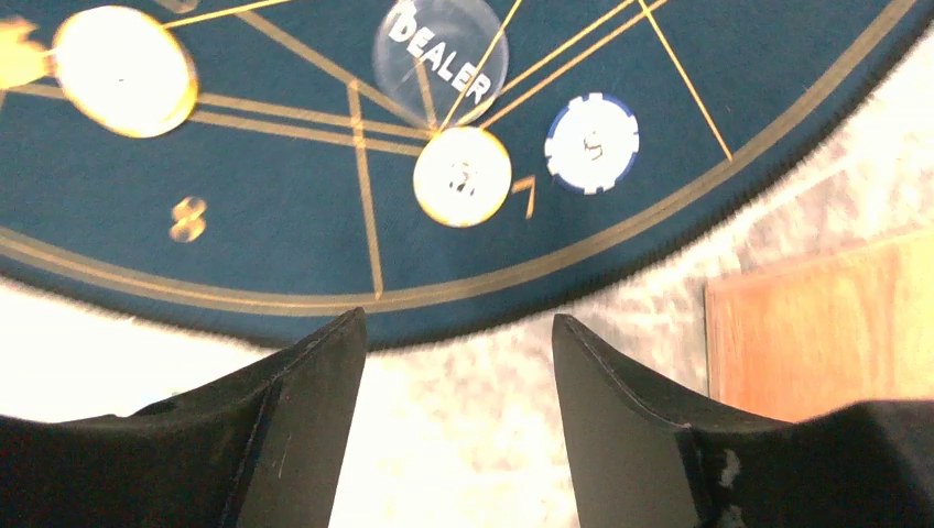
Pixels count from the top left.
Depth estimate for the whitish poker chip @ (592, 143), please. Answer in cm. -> About 20.0 cm from the camera.
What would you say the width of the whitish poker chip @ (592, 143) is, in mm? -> roughly 39 mm
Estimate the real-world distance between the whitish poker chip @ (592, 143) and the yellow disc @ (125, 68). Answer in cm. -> Somewhere around 18.1 cm.
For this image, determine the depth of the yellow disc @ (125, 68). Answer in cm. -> It's roughly 17.4 cm from the lens.
